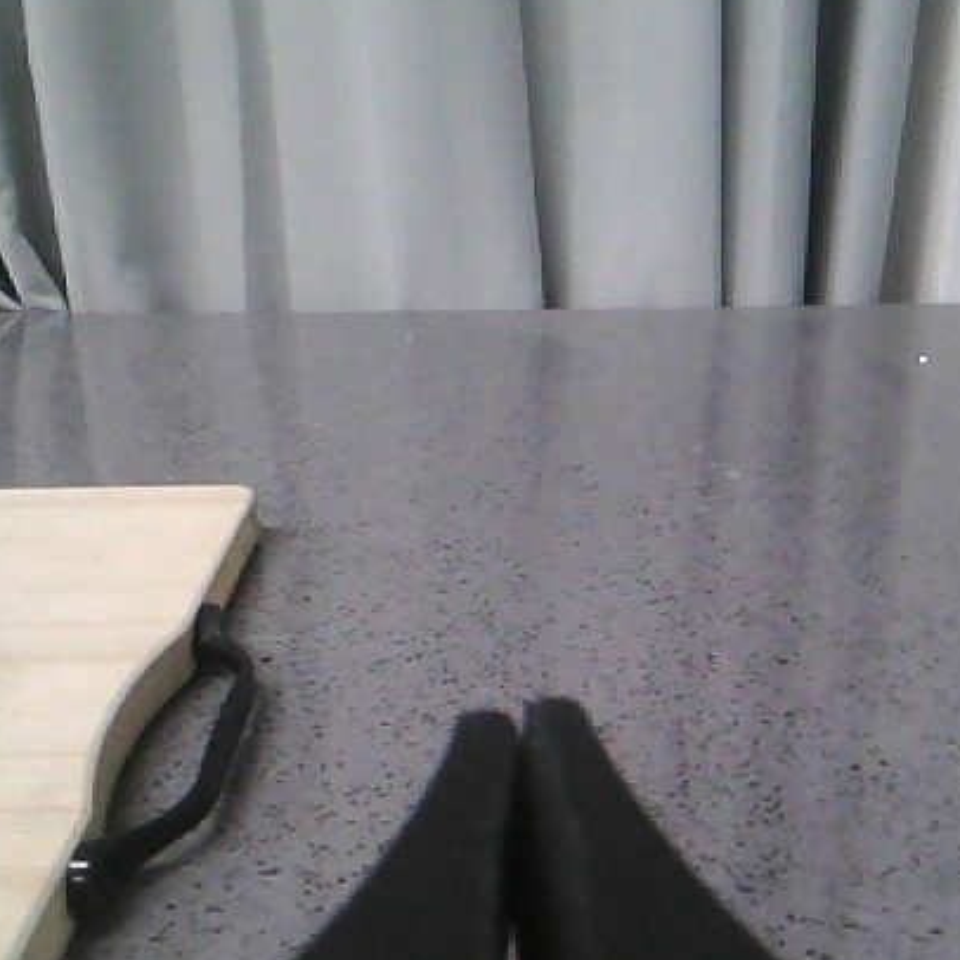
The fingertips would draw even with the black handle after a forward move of 9.7 cm.
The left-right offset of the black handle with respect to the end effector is 8.5 cm to the left.
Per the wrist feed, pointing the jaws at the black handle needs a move down.
